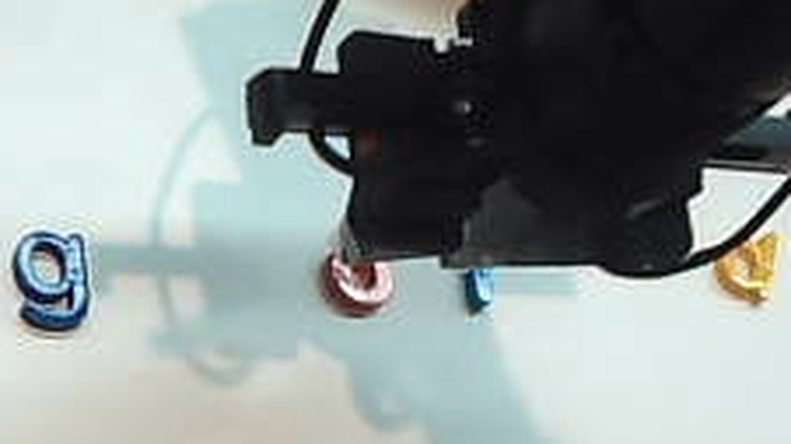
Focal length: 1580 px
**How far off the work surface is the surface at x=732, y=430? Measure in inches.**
0.0in.

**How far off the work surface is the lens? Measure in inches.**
17.0in.

